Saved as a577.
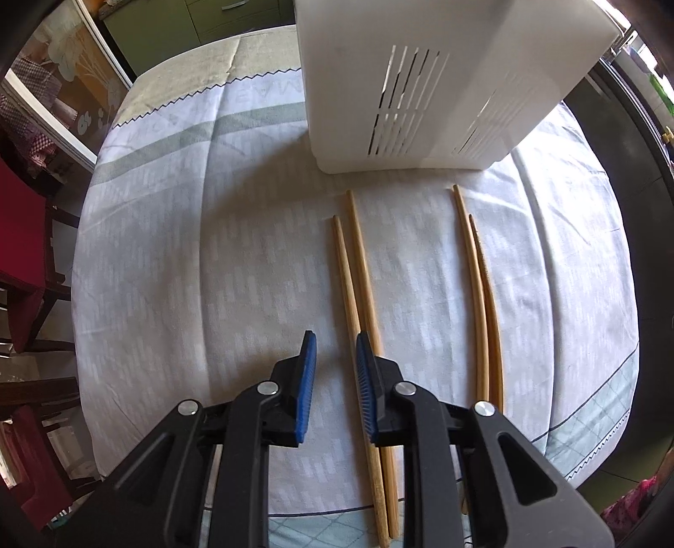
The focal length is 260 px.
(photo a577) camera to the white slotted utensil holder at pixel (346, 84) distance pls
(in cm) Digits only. 8.2
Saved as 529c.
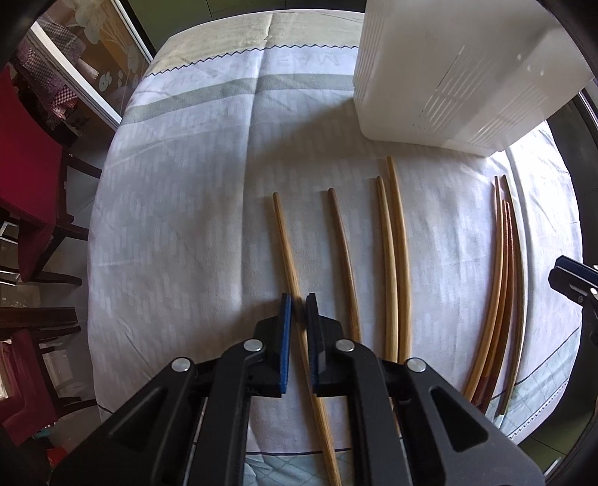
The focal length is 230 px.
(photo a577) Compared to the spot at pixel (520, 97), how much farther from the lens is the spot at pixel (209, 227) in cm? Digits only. 7.0
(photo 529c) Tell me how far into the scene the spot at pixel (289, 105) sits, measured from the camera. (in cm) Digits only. 15.0
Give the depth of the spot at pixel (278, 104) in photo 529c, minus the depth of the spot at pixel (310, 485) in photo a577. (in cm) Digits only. 3.0
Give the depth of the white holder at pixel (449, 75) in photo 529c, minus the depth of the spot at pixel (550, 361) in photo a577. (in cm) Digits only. -6.6
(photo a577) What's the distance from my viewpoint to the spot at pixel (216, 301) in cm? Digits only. 14.0
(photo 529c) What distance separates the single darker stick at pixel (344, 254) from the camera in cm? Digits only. 13.2
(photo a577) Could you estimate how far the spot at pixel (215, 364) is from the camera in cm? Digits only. 13.3
